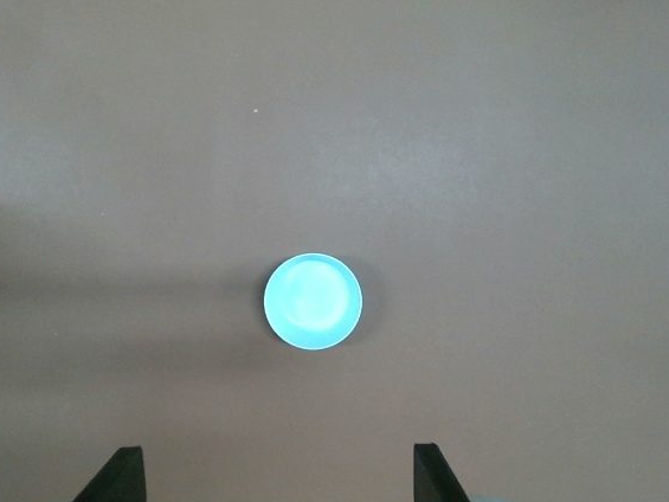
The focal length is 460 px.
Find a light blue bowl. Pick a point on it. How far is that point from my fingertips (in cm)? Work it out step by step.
Where the fingertips would meet: at (279, 452), depth ≈ 16.4 cm
Light blue bowl: at (313, 293), depth ≈ 59.6 cm
Ahead = object depth - fingertip depth = 59.6 - 16.4 = 43.2 cm
Right of the fingertips ≈ 1.5 cm
Down from the fingertips ≈ -5.1 cm
Total distance = √(ahead² + right² + down²) = √(43.2² + 1.5² + (-5.1)²) = 43.5 cm
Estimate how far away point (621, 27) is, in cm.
55.3
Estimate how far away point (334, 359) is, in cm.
62.3
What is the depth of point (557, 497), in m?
0.65
